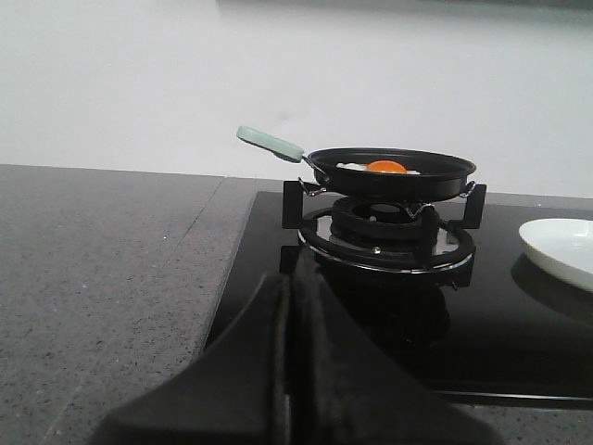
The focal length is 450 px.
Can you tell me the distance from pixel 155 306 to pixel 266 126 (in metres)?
0.431

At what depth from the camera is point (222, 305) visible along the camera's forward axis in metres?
0.332

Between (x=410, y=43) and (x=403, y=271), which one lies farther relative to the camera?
(x=410, y=43)

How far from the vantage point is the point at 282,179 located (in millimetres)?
739

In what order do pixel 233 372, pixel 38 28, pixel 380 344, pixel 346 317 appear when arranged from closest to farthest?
1. pixel 233 372
2. pixel 346 317
3. pixel 380 344
4. pixel 38 28

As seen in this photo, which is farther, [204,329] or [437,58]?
[437,58]

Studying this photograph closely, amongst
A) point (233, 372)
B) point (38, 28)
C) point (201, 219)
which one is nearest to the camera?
point (233, 372)

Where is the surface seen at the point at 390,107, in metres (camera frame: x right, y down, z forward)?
(0.145, -0.147, 0.705)

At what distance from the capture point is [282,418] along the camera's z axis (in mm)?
72

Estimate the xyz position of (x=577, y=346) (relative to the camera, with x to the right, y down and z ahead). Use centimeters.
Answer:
(18.6, 9.6, 30.4)

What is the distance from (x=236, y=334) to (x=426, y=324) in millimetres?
262

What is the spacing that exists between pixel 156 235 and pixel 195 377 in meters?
0.420

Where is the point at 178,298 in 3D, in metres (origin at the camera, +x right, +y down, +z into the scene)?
(-0.090, 0.073, 0.345)

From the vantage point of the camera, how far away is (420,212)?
0.407 m

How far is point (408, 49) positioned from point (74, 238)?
518 mm

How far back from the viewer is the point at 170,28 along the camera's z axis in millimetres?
666

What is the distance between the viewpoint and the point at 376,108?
2.314 feet

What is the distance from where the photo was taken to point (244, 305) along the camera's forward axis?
33.2cm

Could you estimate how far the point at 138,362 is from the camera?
0.270 metres

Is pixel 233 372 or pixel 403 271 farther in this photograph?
pixel 403 271

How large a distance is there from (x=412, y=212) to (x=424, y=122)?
1.157 ft

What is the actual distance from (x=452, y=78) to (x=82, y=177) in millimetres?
570

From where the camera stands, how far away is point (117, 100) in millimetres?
697
